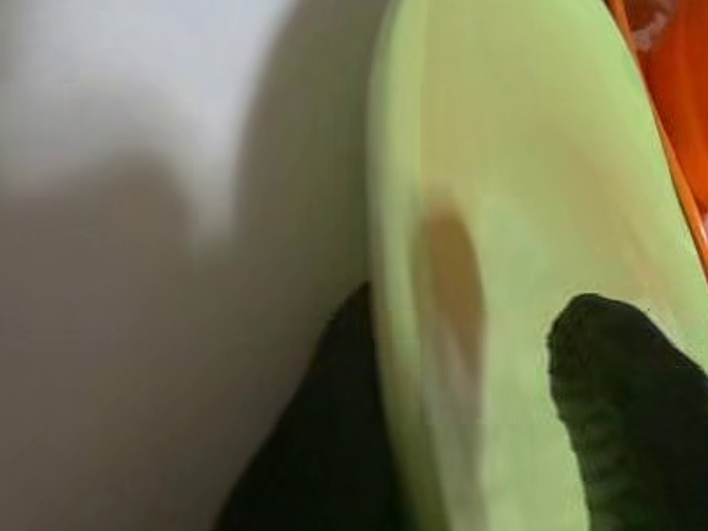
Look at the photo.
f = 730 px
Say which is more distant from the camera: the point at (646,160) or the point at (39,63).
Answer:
The point at (646,160)
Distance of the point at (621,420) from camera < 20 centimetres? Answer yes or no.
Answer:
Yes
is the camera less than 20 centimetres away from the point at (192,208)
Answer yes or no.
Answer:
Yes
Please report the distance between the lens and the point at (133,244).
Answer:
8.9 centimetres
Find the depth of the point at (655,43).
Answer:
29.0 centimetres
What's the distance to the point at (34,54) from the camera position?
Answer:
8.6 centimetres
